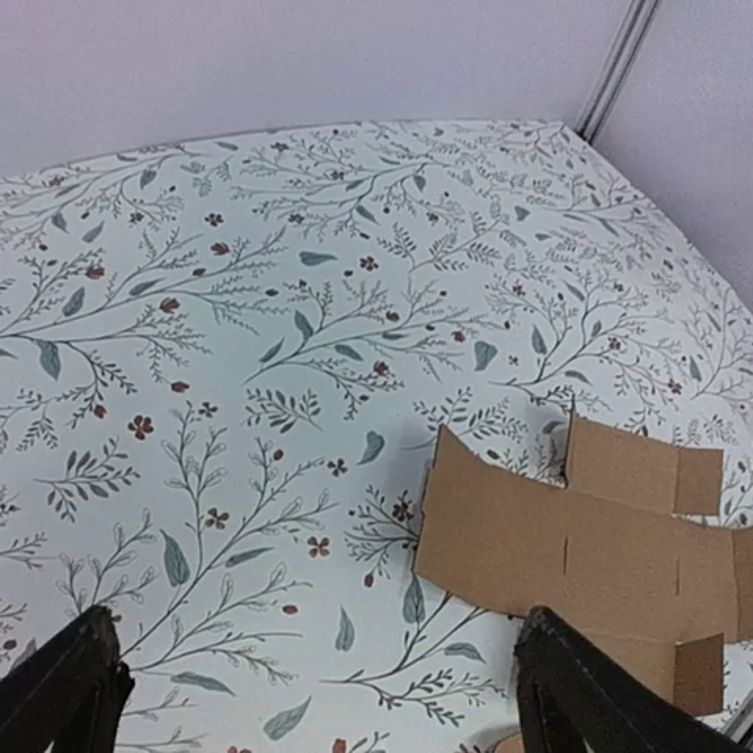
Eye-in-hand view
**Sorting the image centre and the paper box at [658, 587] by x descending, which comes first, the object or the centre?
[A] the object
[B] the centre**
[A] the object

**Moving the flowered table cover at [149, 383] the least distance sideways to touch a side border, which border, right or left, would it touch?
[A] left
[B] right**
[A] left

